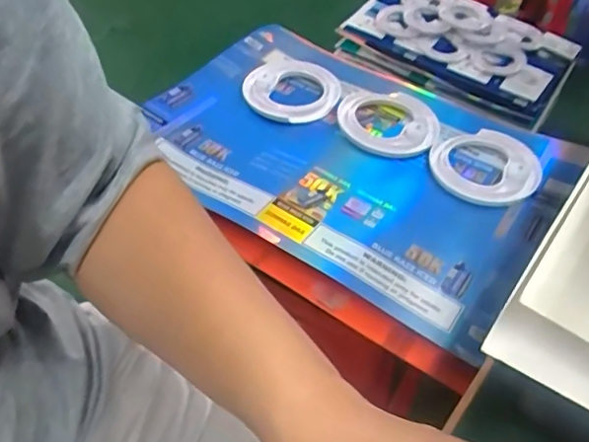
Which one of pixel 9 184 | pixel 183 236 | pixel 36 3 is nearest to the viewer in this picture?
pixel 36 3

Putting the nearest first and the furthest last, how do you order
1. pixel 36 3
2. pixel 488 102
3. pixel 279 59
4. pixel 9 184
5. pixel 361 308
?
pixel 36 3, pixel 9 184, pixel 361 308, pixel 279 59, pixel 488 102

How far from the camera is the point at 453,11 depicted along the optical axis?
1465 millimetres

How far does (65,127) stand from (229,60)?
0.58 metres

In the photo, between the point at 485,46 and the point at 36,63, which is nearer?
the point at 36,63

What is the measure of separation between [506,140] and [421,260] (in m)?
0.23

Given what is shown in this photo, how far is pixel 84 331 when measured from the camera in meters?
0.48

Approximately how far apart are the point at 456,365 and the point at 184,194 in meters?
0.33

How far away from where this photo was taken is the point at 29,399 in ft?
1.28

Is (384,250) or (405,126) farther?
(405,126)

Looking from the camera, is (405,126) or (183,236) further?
(405,126)

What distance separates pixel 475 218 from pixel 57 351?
0.47 meters

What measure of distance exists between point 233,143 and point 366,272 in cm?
26.5

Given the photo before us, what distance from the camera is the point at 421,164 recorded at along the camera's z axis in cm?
71.3

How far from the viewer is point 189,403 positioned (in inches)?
20.36

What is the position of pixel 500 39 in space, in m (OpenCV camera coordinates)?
(0.511, -0.449, 1.390)

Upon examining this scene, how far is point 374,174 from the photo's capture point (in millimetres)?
714

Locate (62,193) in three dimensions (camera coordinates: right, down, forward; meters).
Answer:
(-0.125, -0.015, 0.307)

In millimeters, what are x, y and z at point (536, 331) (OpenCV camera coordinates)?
(99, 45, 229)

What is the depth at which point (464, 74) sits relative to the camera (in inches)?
54.05

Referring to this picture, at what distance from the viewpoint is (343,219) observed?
2.096ft

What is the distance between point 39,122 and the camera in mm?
267

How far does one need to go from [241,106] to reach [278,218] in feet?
0.70
